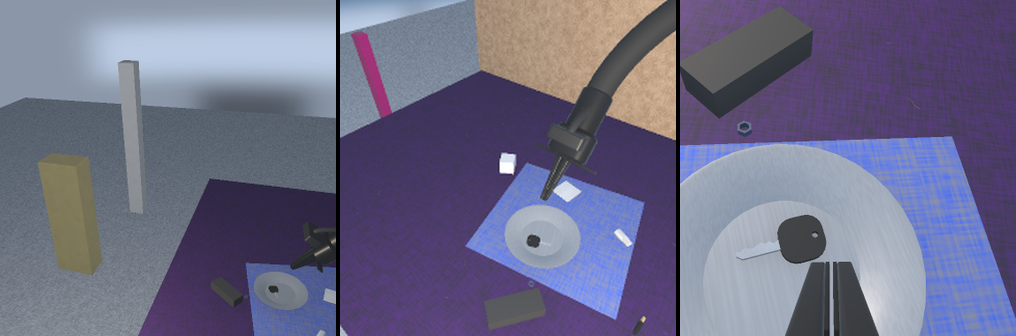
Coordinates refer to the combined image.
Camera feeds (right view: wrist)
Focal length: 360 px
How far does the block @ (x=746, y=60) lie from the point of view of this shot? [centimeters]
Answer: approx. 25.7 cm
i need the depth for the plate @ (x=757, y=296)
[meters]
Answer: approx. 0.200 m
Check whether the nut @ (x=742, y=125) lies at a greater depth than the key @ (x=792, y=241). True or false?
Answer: true
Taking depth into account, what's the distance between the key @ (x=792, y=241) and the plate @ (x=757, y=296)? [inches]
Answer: approx. 1.4 in
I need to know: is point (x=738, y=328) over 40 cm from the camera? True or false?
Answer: false
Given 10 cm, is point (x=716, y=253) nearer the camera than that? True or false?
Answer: false
